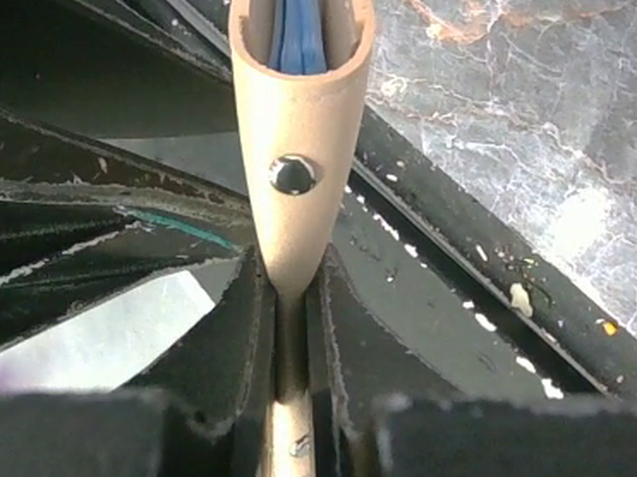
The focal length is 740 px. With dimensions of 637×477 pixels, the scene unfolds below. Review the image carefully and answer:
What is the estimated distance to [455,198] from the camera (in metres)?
0.295

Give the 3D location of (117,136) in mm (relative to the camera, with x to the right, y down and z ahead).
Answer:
(-50, -25, 181)

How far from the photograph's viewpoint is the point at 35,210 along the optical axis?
138 millimetres

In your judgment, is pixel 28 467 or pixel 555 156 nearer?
pixel 28 467

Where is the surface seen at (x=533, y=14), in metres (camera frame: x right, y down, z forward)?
(0.072, -0.075, 0.245)

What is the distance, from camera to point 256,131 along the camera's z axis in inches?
4.05

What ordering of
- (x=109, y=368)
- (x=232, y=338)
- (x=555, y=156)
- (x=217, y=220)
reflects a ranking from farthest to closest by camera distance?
(x=109, y=368)
(x=555, y=156)
(x=217, y=220)
(x=232, y=338)

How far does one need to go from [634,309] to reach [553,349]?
0.040 m

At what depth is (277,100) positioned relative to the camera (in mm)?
97

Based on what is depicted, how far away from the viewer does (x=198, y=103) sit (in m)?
0.178

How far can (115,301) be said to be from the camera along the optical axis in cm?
48.9

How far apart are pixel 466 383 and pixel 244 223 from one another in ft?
0.536

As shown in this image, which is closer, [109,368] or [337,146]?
[337,146]

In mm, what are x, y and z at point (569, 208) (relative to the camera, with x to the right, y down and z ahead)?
(84, -10, 250)

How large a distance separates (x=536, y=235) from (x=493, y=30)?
0.074 metres

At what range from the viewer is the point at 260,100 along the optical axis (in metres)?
0.099

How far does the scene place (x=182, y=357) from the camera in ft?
0.297

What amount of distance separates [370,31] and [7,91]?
0.097 m

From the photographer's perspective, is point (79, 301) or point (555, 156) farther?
point (555, 156)

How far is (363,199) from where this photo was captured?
0.318 meters

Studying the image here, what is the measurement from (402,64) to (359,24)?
188 millimetres

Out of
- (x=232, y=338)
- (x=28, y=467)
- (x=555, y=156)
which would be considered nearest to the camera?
(x=28, y=467)

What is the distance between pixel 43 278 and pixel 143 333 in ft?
1.045
